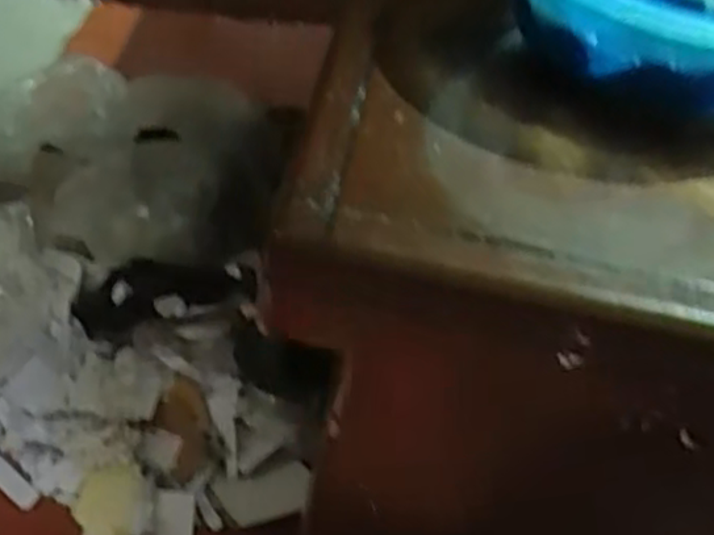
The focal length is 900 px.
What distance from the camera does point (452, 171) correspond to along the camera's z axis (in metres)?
0.415

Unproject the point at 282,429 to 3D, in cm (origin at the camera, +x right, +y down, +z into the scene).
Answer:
(-9.7, 20.4, 111.7)

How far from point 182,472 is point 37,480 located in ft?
0.605

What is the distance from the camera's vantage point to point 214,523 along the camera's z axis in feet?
3.565

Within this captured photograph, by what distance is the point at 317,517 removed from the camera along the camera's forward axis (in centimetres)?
103.4

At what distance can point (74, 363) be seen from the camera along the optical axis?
1.180 metres

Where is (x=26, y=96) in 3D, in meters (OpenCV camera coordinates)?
(-0.601, -0.311, 1.575)

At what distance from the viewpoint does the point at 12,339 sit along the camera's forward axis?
1.198 meters

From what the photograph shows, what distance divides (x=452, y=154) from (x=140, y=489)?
0.787m

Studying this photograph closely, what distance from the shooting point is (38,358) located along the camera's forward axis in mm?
1182

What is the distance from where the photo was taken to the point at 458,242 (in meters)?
0.375

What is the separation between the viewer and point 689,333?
0.374 m

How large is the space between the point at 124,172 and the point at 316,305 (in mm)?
837

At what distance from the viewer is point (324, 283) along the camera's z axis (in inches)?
15.22

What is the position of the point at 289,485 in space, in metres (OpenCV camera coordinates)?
(-0.085, 0.269, 1.088)
